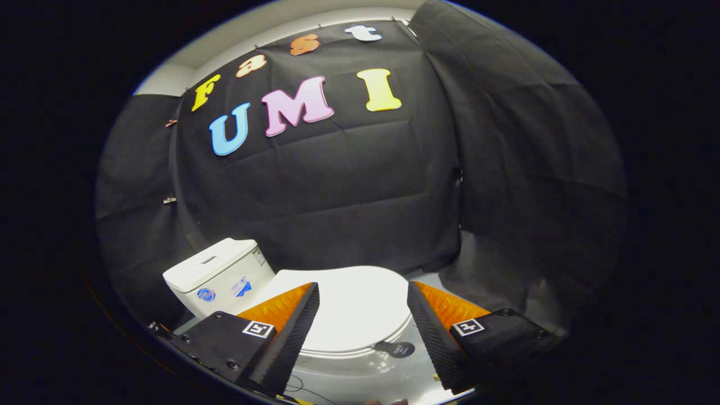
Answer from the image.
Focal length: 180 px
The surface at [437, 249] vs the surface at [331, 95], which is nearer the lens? surface at [331, 95]
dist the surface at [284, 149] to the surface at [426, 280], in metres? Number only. 1.267
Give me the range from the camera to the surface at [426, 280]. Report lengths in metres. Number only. 1.097
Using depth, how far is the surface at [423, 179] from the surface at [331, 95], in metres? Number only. 0.679
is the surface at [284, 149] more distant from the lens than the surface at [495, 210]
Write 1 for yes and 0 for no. 1
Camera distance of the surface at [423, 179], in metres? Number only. 0.858
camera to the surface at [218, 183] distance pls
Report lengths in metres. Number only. 0.832
